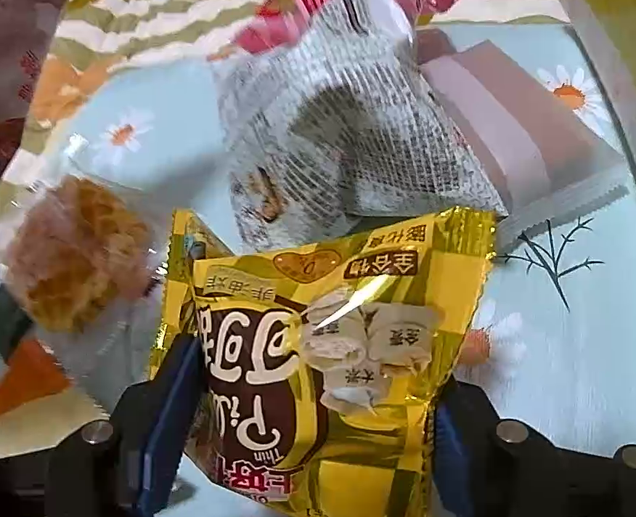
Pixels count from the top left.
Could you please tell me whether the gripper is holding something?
Yes, the gripper is holding a packet.
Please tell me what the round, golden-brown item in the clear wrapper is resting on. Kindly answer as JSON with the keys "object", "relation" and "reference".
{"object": "round golden-brown item in clear wrapper", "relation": "on", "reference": "patterned cloth"}
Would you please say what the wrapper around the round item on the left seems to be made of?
Clear plastic
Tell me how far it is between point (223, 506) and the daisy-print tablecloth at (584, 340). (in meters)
About 0.146 metres
